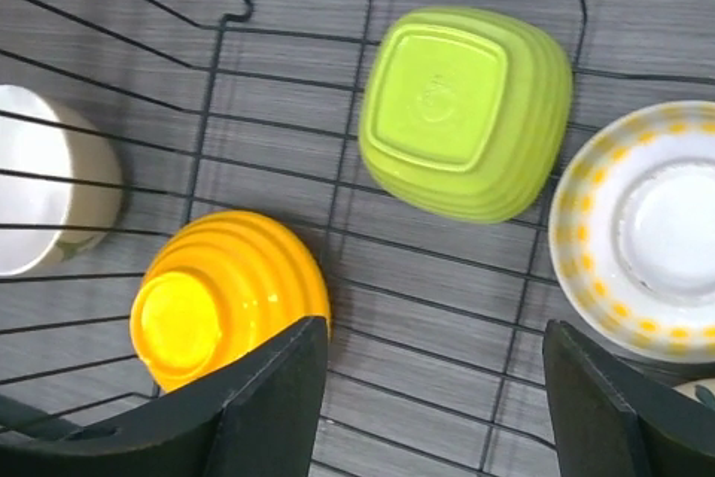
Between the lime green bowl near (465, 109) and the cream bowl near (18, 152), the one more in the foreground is the lime green bowl.
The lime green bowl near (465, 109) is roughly 9.3 cm across.
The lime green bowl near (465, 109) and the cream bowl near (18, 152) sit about 32.5 cm from each other.
